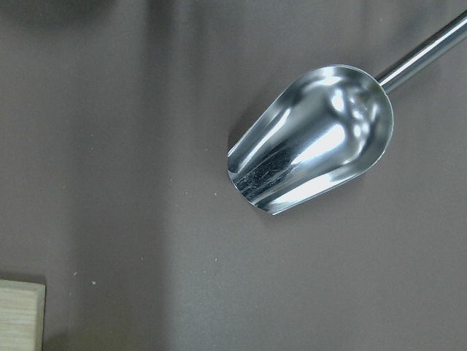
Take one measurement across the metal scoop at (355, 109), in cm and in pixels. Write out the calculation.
Real span: about 8.6 cm
Edges: (333, 65), (379, 157)
Apparent span = sqrt((379 - 333)^2 + (157 - 65)^2) = 103 px
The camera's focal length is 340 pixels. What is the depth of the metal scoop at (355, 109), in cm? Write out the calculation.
Distance from the camera = focal length * real span / apparent span = 340 * 8.6 / 103 = 28.4 cm
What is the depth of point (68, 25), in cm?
30.2
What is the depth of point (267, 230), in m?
0.325
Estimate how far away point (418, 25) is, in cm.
31.5
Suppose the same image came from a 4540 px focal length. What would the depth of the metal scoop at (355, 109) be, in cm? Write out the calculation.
Distance from the camera = focal length * real span / apparent span = 4540 * 8.6 / 103 = 379.1 cm
